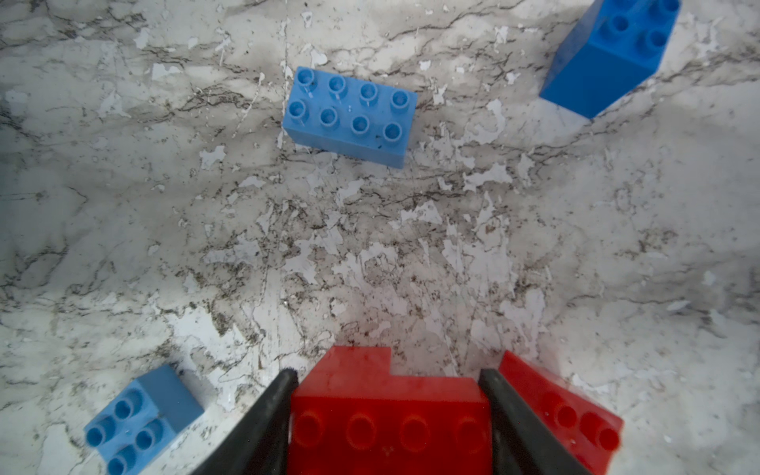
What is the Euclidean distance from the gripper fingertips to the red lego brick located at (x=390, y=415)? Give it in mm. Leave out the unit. 18
